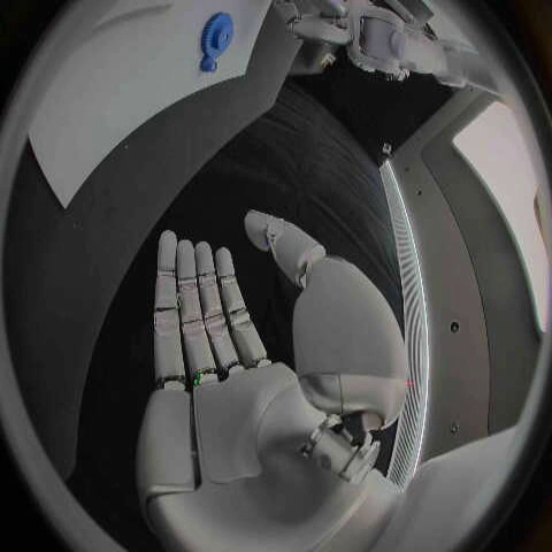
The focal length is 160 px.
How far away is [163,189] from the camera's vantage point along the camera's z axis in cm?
24.1

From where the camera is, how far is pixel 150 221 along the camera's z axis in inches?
9.60

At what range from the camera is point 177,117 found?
168 millimetres

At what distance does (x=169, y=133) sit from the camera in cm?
17.4

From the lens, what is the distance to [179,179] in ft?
0.929

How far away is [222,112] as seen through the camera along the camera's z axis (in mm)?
281

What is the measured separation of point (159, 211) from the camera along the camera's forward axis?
261mm

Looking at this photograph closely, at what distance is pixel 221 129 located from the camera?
33.0cm

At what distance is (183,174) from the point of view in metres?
0.285
